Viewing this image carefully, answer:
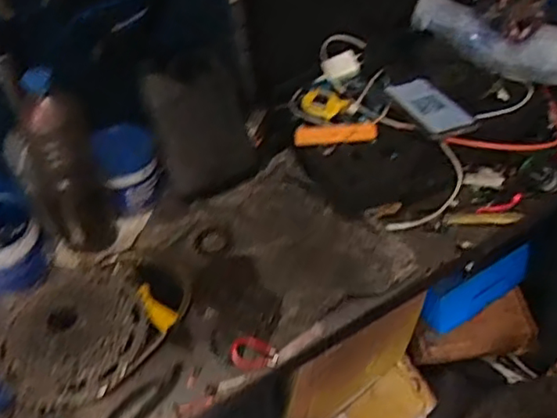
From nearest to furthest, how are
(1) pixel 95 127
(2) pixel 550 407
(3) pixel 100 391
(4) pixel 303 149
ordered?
(3) pixel 100 391 → (1) pixel 95 127 → (4) pixel 303 149 → (2) pixel 550 407

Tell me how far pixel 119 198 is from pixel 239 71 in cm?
25.3

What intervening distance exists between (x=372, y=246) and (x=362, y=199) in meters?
0.07

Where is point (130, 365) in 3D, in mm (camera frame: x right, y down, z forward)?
(-163, 173, 652)

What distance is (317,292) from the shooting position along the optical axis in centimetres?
72.9

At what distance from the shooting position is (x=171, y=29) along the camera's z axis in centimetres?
79.2

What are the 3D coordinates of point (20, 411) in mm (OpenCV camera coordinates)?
(-278, 218, 633)

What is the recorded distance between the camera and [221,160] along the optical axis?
0.85 m

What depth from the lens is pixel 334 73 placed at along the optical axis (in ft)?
3.17

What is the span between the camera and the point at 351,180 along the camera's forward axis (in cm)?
79.7

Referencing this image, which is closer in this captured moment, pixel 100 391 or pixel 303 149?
pixel 100 391

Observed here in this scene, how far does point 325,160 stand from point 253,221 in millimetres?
132

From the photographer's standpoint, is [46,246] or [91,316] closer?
[91,316]

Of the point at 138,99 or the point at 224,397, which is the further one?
the point at 138,99

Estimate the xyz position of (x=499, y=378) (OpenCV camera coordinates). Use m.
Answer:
(0.412, 0.317, 1.138)

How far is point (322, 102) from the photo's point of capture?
0.90 metres

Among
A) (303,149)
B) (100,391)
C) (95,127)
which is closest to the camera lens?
(100,391)

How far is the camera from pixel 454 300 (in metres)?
1.09

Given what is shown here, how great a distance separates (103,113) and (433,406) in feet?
2.61

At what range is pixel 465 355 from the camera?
1.12m

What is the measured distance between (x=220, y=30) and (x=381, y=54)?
27.3 cm

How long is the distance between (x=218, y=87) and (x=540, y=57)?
0.45m

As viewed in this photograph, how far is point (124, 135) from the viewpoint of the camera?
821 mm
